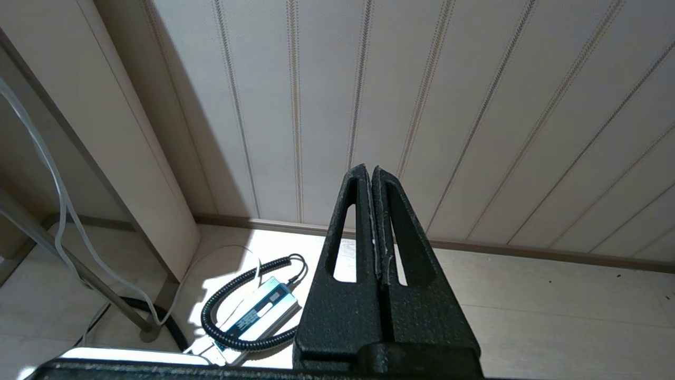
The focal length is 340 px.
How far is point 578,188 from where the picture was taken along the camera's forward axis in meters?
0.580

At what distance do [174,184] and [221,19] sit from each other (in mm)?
341

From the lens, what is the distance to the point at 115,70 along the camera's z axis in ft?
1.515

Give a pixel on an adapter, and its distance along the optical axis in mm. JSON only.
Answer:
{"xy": [253, 311], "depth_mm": 631}

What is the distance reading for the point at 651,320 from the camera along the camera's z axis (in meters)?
0.663

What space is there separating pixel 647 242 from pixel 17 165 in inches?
49.71

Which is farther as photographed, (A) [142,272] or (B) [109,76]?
(A) [142,272]

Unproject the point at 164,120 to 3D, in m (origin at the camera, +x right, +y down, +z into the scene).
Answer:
(-0.308, -0.122, 0.594)

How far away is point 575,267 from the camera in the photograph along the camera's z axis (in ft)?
2.406

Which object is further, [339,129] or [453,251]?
[453,251]

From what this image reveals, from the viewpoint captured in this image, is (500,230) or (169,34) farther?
(500,230)

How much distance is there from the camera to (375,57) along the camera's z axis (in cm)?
44.6

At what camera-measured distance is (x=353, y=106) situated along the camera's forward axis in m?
0.510

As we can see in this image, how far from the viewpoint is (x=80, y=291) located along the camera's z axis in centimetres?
70.9

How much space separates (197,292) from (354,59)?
22.00 inches

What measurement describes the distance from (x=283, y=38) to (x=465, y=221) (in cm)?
48.5

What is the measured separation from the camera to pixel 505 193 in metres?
0.611

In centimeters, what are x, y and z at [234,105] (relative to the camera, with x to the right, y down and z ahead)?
(-17.0, -13.6, 54.8)
